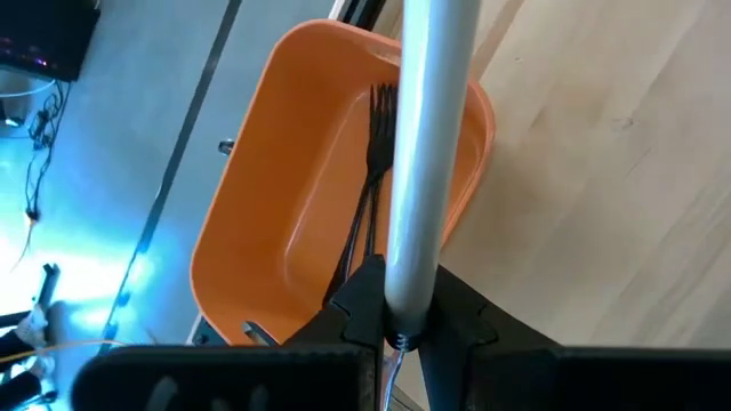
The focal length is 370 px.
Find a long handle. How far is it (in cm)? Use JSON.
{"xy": [440, 21], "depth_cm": 5.4}
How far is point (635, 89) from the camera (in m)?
0.20
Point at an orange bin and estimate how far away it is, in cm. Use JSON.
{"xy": [282, 209], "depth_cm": 28.8}
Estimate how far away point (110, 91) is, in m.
2.01
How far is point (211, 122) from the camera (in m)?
1.62
